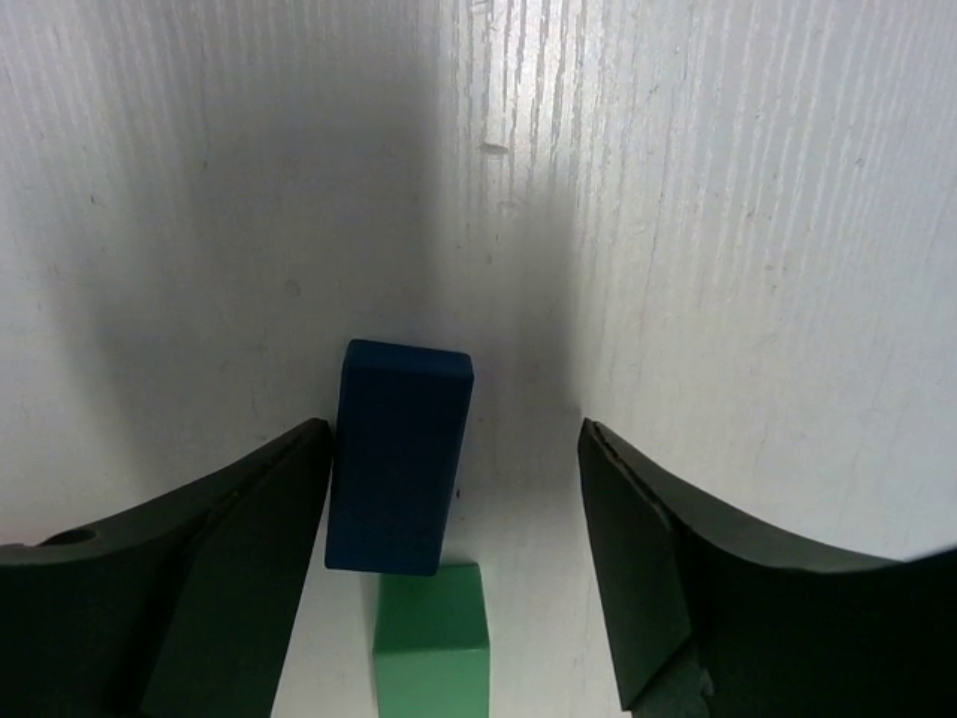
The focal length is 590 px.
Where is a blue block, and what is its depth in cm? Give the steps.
Location: (404, 395)
Opposite edges: (335, 452), (457, 467)
Size in the image = √((457 - 335)² + (467 - 452)²) = 123 px
Physical size ≈ 2.9 cm
Distance from the camera = focal length × physical size / size in the image = 590 × 2.9 / 123 = 13.9 cm
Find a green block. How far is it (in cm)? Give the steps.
Location: (429, 651)
Opposite edges: (374, 640), (488, 640)
Size in the image = 488 - 374 = 114 px
Physical size ≈ 2.9 cm
Distance from the camera = focal length × physical size / size in the image = 590 × 2.9 / 114 = 15.0 cm
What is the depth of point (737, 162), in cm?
13.2
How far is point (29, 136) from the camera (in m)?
0.117
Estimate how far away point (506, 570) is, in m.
0.175
